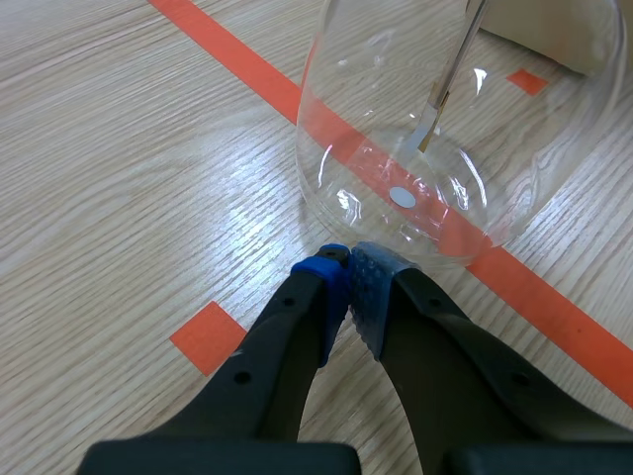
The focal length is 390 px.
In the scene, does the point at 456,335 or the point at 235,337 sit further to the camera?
the point at 235,337

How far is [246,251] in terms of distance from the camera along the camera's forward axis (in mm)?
155

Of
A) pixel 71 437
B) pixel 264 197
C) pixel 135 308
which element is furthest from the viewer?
pixel 264 197

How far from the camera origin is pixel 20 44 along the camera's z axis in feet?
0.682

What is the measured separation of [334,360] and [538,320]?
3.16 inches

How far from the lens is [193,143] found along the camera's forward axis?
0.594 feet

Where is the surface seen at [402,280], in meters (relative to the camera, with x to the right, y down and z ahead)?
(0.020, 0.009, 0.096)

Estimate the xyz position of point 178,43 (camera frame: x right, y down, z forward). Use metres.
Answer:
(-0.079, -0.114, 0.216)

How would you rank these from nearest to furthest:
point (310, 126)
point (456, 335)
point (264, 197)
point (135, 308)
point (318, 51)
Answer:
point (456, 335), point (135, 308), point (264, 197), point (310, 126), point (318, 51)

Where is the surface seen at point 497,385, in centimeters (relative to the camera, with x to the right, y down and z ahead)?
(2.9, 2.3, 6.4)

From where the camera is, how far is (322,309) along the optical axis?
10.2 cm

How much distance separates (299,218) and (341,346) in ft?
0.185

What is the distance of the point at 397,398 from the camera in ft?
0.428

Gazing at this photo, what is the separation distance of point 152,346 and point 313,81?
0.501 ft

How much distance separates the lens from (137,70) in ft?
0.667

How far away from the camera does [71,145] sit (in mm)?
176

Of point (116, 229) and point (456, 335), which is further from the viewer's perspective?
point (116, 229)

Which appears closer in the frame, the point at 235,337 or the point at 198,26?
the point at 235,337

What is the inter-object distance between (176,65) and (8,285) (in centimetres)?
13.4

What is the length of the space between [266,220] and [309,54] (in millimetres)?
113

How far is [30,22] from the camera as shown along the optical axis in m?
0.217

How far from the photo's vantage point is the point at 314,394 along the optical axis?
130 mm

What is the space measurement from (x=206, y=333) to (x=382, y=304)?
6.9cm
